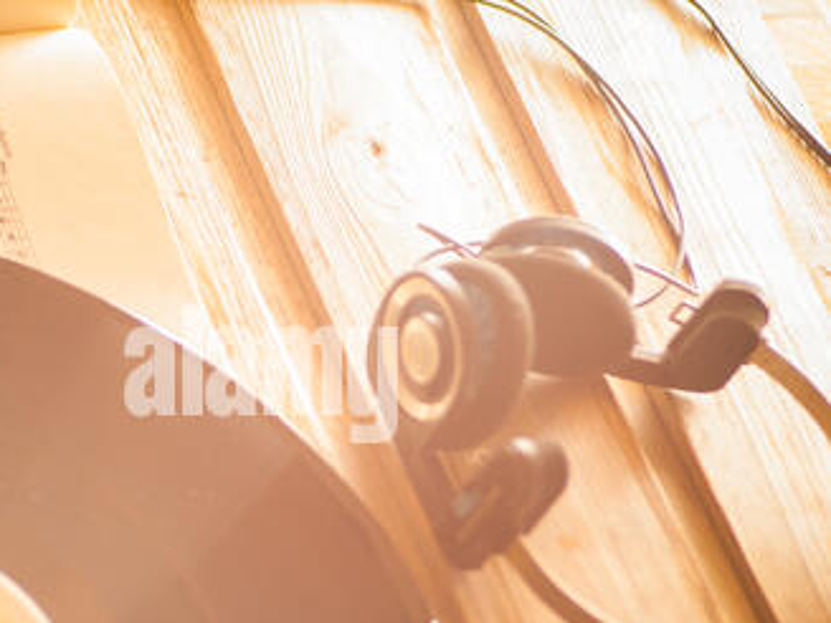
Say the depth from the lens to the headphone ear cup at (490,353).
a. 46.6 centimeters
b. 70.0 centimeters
a. 46.6 centimeters
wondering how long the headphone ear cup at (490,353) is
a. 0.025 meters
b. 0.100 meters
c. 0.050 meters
c. 0.050 meters
